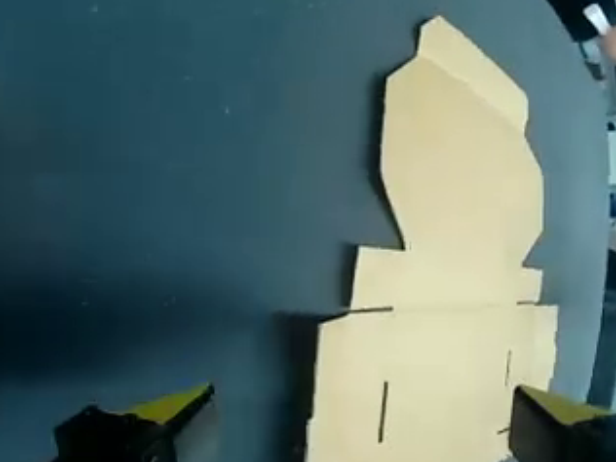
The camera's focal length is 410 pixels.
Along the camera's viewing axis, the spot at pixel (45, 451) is 5.0 inches out.
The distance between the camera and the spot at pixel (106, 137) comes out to 5.9 inches.
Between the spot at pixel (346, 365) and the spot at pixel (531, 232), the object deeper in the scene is the spot at pixel (531, 232).
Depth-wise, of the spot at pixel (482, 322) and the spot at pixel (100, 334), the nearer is the spot at pixel (100, 334).
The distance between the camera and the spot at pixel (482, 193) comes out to 12.8 inches.
